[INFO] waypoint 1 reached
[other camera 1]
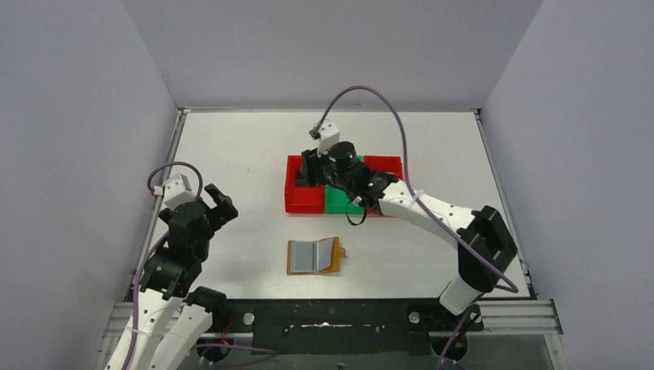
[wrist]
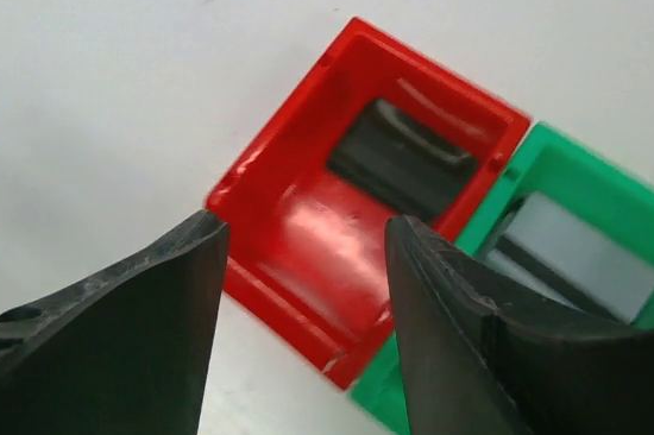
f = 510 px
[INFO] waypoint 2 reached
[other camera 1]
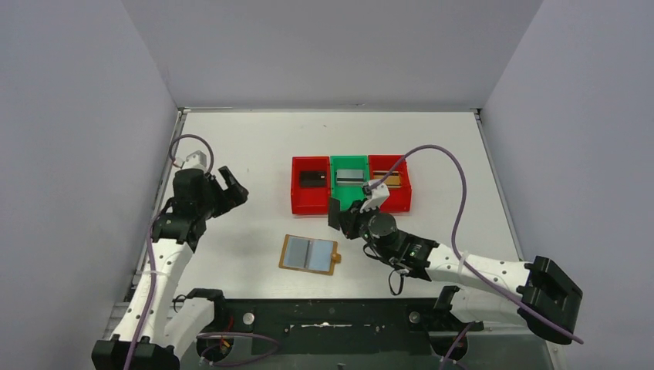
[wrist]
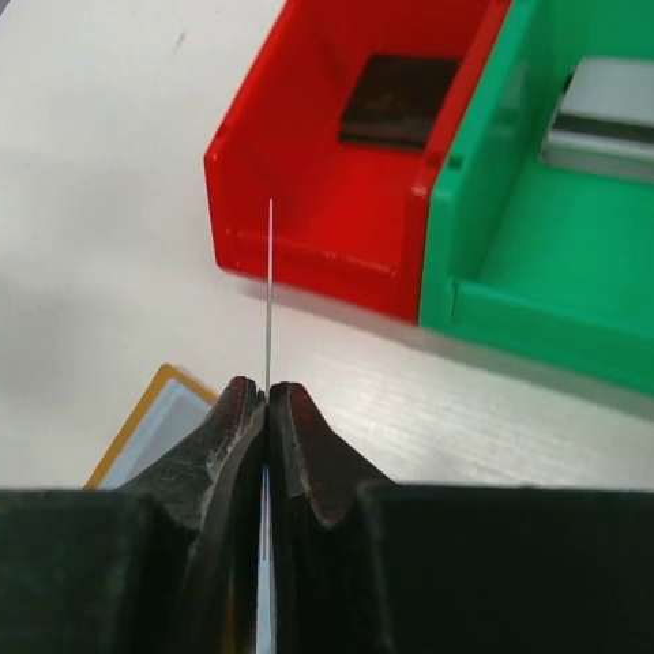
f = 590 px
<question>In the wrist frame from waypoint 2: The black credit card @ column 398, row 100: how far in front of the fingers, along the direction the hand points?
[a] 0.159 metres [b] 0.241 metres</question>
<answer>b</answer>
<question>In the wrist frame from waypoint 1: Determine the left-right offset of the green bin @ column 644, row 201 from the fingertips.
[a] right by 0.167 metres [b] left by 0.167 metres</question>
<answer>a</answer>
